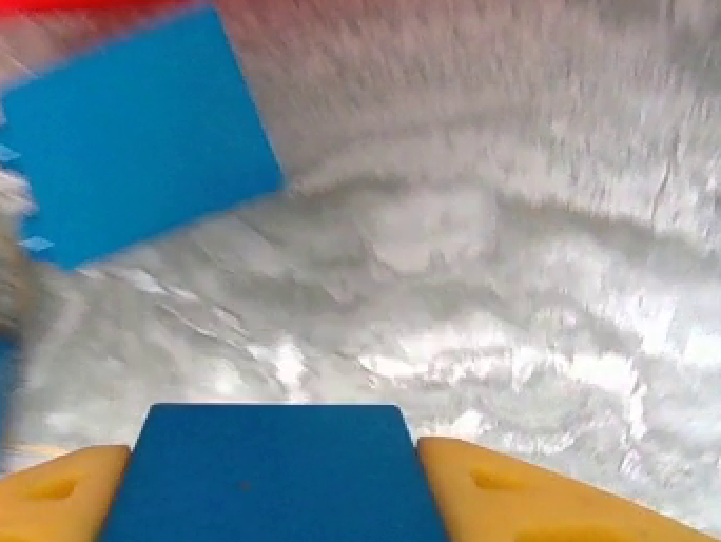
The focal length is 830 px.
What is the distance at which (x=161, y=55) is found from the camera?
0.123m

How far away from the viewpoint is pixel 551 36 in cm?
16.0

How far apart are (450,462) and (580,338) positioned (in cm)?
8.8

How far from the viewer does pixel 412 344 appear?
162 mm

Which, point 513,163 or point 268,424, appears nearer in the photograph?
point 268,424

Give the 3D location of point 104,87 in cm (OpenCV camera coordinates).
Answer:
(-4.0, -2.8, 12.2)

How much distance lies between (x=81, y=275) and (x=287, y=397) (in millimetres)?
46

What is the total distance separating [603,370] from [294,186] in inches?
2.70

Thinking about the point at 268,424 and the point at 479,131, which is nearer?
the point at 268,424

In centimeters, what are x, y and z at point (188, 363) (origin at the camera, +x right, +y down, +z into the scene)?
(-3.3, 1.8, 15.9)

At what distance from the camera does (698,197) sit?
0.165m

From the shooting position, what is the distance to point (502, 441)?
165 mm

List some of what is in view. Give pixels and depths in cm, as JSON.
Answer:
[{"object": "blue lego", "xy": [270, 517], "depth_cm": 6.7}]

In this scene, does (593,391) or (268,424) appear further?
(593,391)

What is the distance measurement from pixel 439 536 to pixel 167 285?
0.102 metres

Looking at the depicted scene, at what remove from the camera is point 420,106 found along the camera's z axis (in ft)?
0.522

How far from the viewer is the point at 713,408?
16.8 centimetres

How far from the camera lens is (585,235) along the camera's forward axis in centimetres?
16.4
